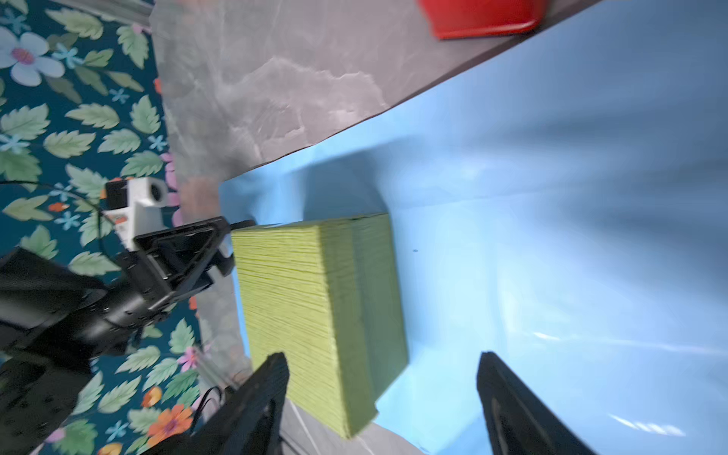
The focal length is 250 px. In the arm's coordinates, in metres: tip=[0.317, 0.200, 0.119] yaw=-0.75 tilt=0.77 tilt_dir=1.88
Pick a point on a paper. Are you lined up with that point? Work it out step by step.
Paper: at (552, 236)
Spot straight below the gripper: (478, 282)
Gap right in the image ≈ 0.040 m
Gap up in the image ≈ 0.035 m
Image right, in the arm's axes = (cos(yaw), sin(yaw)) = (cos(-0.75), sin(-0.75)) = (0.732, -0.682)
Image up, in the arm's axes = (-sin(yaw), cos(yaw)) = (0.682, 0.732)
Move = gap right · image right + gap up · image up = 0.040 · (0.732, -0.682) + 0.035 · (0.682, 0.732) = (0.053, -0.002) m
Target = tip + move = (0.317, 0.200) + (0.053, -0.002) = (0.370, 0.198) m
Distance to move = √(0.053² + (-0.002)²) = 0.053 m
Lined up (within 0.02 m)? 0.053 ≥ 0.02, so no
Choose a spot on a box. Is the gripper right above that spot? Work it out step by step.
Box: at (299, 292)
Spot straight below the gripper: (478, 282)
Gap right in the image ≈ -0.094 m
Gap up in the image ≈ -0.005 m
Image right, in the arm's axes = (cos(yaw), sin(yaw)) = (cos(-0.75), sin(-0.75)) = (0.732, -0.682)
Image up, in the arm's axes = (-sin(yaw), cos(yaw)) = (0.682, 0.732)
Move = gap right · image right + gap up · image up = -0.094 · (0.732, -0.682) + (-0.005) · (0.682, 0.732) = (-0.072, 0.060) m
Target = tip + move = (0.317, 0.200) + (-0.072, 0.060) = (0.245, 0.260) m
Distance to move = √((-0.072)² + 0.060²) = 0.094 m
Lined up (within 0.02 m)? 0.094 ≥ 0.02, so no
